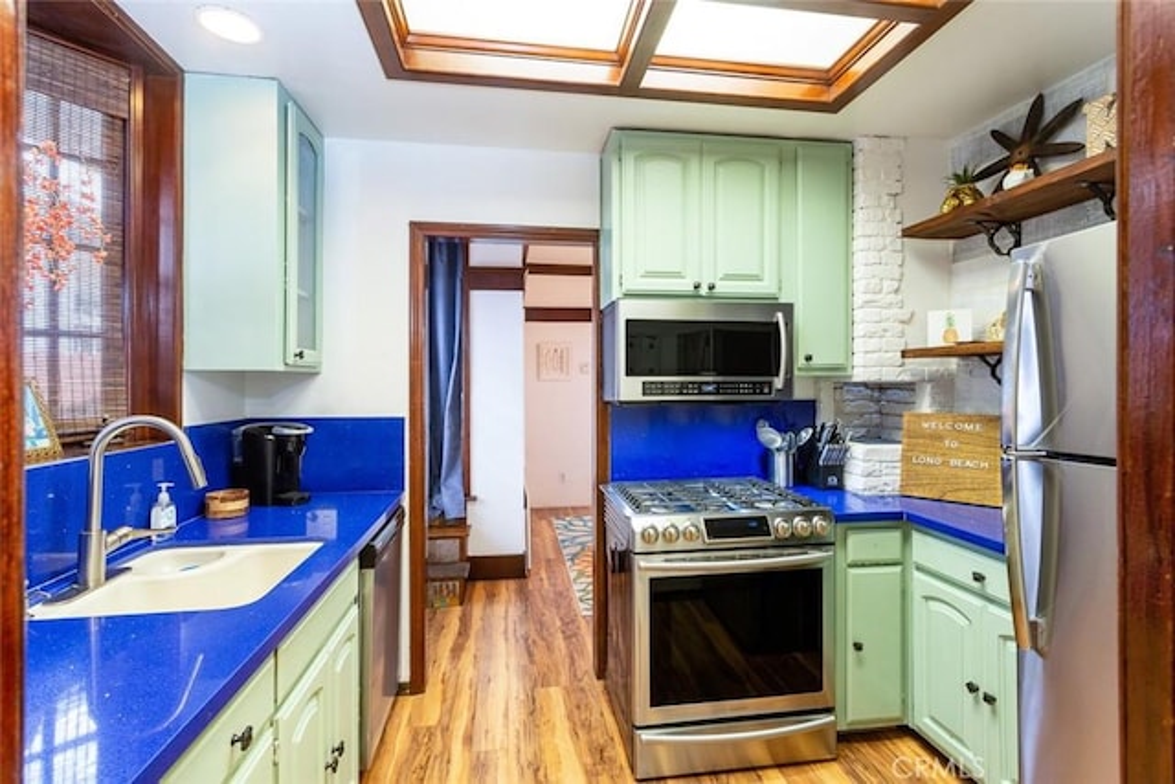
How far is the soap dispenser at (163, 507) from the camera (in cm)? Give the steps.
Endpoints: (162, 481), (164, 536)
Physical size ≈ 16.7 cm
Size in pixels = √((164 − 162)² + (536 − 481)²) = 55 px
Focal length ≈ 550 px
Distance from the camera = focal length × physical size ÷ size in pixels = 550 × 16.7 ÷ 55 = 167.0 cm
